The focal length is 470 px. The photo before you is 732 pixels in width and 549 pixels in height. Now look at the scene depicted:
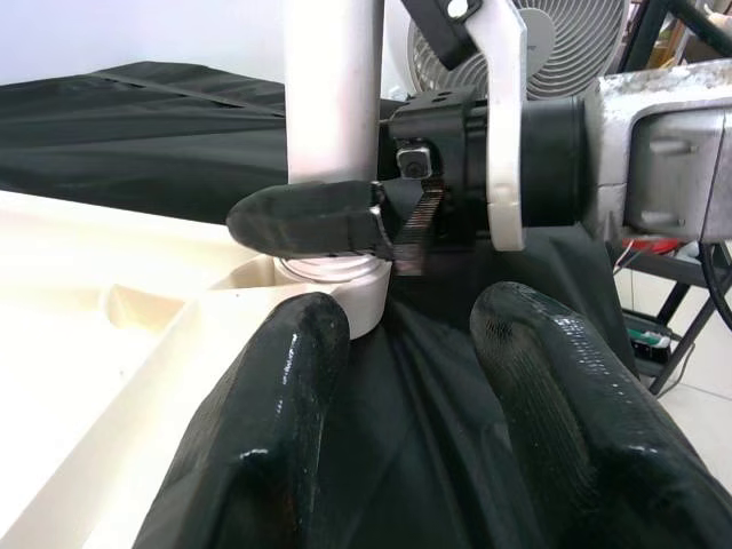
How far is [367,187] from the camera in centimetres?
14.7

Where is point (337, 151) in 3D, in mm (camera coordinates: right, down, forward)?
(-11, -43, 165)

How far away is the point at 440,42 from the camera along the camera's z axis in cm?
13.9

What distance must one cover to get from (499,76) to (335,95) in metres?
0.06

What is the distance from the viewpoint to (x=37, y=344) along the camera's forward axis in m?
0.20

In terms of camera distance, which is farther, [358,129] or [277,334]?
[358,129]

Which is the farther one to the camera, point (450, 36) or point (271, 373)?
point (450, 36)

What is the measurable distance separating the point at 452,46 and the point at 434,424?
0.434ft

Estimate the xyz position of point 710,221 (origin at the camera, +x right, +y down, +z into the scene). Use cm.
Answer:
(9.0, -1.4, 12.2)

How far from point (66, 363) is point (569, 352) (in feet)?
0.66

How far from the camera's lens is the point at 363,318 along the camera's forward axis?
0.640 feet

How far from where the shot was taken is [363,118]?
0.540 feet

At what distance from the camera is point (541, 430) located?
0.07m

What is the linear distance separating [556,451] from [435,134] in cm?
11.3

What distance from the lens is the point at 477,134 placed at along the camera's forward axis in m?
0.15

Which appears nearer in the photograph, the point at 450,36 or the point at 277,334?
the point at 277,334

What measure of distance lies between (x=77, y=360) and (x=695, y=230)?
0.756ft

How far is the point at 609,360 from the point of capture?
6.5 cm

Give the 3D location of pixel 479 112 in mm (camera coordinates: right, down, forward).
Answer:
(36, -52, 150)

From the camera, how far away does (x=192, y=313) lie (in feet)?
0.57

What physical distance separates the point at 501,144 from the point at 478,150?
0.01m
